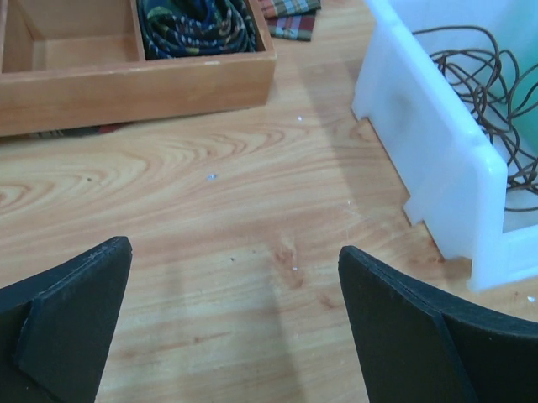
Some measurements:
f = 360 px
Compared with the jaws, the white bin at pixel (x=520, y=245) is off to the right.
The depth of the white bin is 17.7 centimetres.
